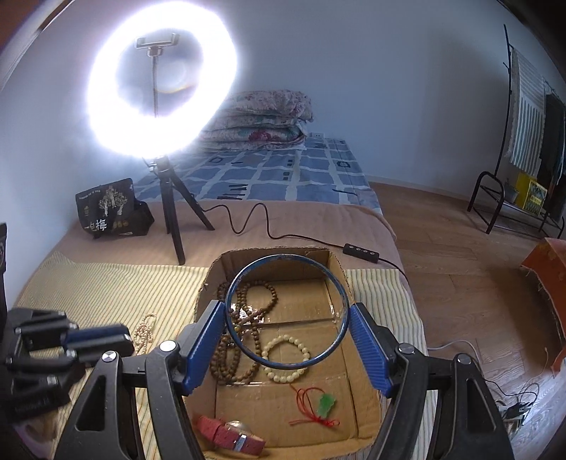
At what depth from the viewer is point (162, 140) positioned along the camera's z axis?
0.282m

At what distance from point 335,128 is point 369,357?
1.574 meters

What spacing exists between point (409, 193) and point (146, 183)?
5.439ft

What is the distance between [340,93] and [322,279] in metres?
1.417

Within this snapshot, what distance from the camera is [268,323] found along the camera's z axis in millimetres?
272

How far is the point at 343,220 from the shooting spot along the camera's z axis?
483 millimetres

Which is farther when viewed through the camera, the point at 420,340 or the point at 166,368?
the point at 420,340

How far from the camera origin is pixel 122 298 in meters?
0.298

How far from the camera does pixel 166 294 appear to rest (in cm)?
31.3

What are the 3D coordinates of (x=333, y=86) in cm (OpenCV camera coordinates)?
(33.3, -107.4, 116.3)

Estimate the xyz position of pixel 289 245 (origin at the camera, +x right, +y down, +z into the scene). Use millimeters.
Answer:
(9, 0, 417)

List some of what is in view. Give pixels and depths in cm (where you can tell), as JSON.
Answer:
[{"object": "black tripod", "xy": [170, 212], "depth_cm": 35.6}, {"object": "black printed bag", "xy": [110, 209], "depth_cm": 40.1}, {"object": "cream bead bracelet", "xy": [283, 378]}, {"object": "red-strap watch", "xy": [230, 433]}, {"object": "box", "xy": [357, 407], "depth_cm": 17.6}, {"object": "thin blue bangle", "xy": [234, 283]}]

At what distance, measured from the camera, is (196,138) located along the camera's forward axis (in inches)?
39.04

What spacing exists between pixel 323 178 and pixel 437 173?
1317 mm

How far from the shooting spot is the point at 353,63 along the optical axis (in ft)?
3.365

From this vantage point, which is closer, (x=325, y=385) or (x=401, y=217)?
(x=325, y=385)

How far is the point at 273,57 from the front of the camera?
107.3cm

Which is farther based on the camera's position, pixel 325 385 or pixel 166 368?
pixel 325 385
